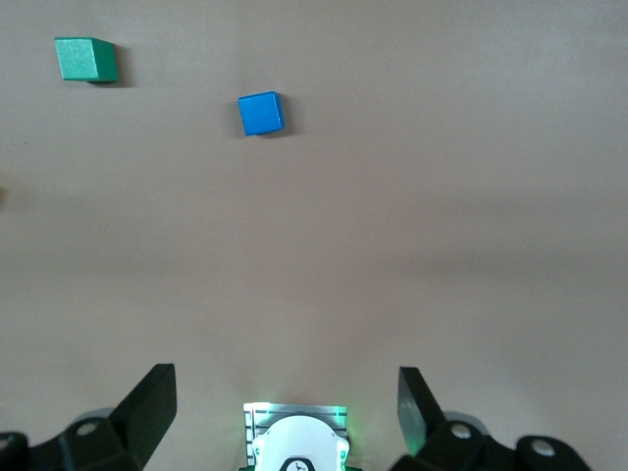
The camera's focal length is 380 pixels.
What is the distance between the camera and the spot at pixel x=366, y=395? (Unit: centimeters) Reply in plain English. Relative to the camera, the spot at pixel x=366, y=395 sits at a depth of 69.7 cm.
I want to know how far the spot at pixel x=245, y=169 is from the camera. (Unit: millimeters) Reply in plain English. Seen from the camera, the spot at pixel x=245, y=169 lies at a depth of 570 mm.
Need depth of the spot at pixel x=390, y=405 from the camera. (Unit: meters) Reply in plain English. The distance from the camera to the spot at pixel x=390, y=405 is 0.703 m.
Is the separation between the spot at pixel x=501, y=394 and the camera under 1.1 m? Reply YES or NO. YES
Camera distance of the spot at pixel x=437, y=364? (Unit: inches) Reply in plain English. Along the camera's viewing axis, the spot at pixel x=437, y=364 is 26.4 in out.
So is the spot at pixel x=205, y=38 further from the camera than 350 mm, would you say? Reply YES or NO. YES
